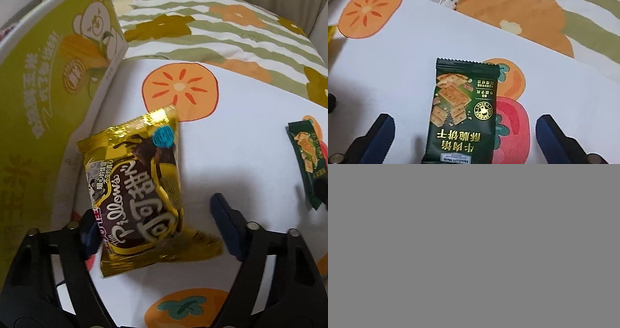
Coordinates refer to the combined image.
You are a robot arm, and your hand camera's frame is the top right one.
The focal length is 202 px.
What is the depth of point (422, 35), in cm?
18.3
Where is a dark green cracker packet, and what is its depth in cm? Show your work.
Position in the image: (460, 118)
Opposite edges: (430, 118), (495, 123)
Size in the image = sqrt((495 - 430)^2 + (123 - 118)^2) = 65 px
True size ≈ 4.6 cm
Depth = focal length * true size / size in the image = 202 * 4.6 / 65 = 14.3 cm
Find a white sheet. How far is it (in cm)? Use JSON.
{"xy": [562, 76], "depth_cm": 15.3}
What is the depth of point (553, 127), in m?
0.093
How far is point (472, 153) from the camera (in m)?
0.123
